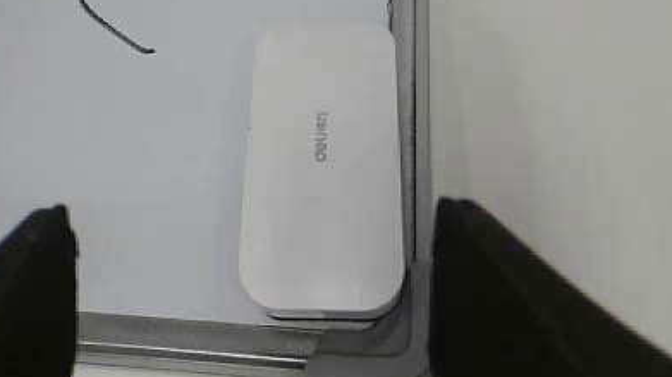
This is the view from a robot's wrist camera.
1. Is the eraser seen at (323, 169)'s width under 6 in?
Yes.
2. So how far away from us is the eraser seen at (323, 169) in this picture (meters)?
Roughly 0.335 m.
